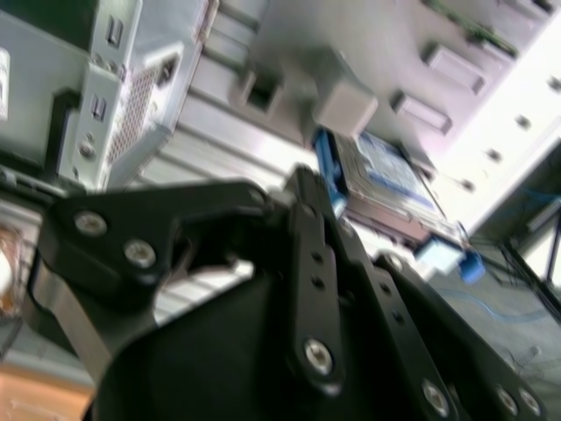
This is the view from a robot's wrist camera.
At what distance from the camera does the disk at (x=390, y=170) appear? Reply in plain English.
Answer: Depth: 27.6 cm.
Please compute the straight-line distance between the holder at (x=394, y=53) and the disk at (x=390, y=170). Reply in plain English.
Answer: My estimate is 11.1 cm.
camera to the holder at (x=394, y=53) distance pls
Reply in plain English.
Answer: About 30.3 cm from the camera.
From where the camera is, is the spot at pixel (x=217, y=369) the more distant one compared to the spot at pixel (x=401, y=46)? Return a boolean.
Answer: false
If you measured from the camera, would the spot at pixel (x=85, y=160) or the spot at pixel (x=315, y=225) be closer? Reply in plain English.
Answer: The spot at pixel (x=315, y=225) is nearer.
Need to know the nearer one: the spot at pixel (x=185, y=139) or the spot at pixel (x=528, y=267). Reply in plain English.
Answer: The spot at pixel (x=185, y=139) is closer to the camera.
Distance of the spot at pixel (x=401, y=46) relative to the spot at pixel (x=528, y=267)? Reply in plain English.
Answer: Around 113.8 cm.
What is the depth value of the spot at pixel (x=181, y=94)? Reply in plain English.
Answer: Looks like 32.8 cm.
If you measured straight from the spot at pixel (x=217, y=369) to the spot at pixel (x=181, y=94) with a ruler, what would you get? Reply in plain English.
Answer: Best guess: 31.0 cm.
